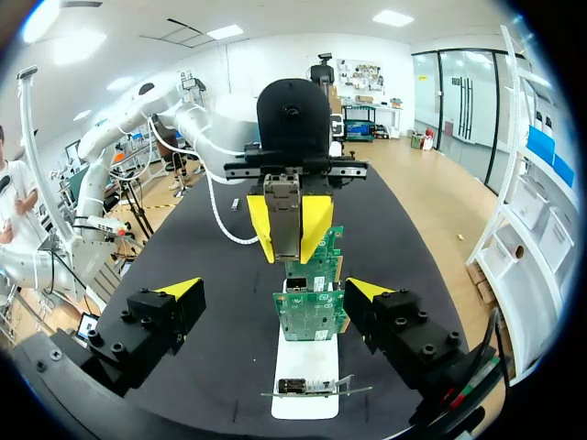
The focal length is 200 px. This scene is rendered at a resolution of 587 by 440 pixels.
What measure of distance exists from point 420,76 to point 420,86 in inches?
10.04

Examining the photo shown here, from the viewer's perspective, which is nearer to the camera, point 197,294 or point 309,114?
point 197,294

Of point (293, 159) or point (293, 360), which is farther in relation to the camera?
point (293, 360)

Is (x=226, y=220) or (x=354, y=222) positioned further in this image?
(x=226, y=220)

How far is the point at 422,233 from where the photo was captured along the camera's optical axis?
1.31m

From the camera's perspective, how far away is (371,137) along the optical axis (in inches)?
130.39

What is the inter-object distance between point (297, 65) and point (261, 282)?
4070 mm

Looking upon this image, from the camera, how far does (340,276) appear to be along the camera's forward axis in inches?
12.10

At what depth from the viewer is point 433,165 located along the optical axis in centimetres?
234.3

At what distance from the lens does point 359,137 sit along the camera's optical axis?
3344 millimetres

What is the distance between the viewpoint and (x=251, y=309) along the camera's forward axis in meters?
0.27

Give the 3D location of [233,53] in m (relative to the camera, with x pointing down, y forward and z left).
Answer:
(-3.252, 2.838, 0.974)

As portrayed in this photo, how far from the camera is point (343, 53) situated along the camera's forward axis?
2.77 metres

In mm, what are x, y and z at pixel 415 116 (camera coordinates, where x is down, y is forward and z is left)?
(-2313, 3377, -3181)

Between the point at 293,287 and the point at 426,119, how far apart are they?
483.9 cm

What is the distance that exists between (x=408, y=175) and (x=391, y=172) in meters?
0.25

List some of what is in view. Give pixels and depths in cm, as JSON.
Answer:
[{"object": "module", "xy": [282, 215], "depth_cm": 8.5}, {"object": "green cards", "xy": [309, 313], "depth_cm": 15.0}]

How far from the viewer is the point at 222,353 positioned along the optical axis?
8.35 inches
